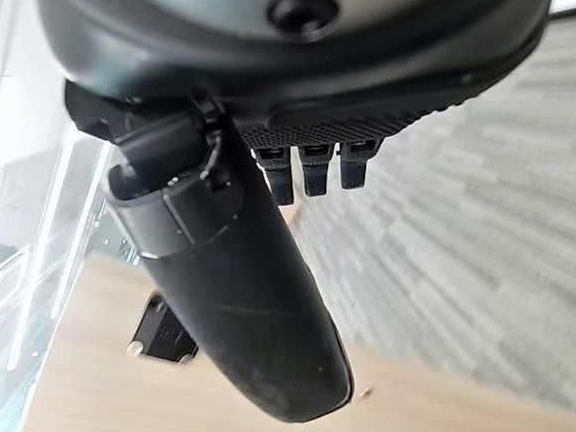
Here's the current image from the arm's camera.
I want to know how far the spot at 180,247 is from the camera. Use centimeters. 6.0 cm
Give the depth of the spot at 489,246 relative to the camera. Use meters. 0.891 m
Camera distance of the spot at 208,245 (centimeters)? 6.0 cm
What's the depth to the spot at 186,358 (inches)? 6.1 in
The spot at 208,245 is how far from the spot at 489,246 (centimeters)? 102.2 cm
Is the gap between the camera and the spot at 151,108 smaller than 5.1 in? Yes
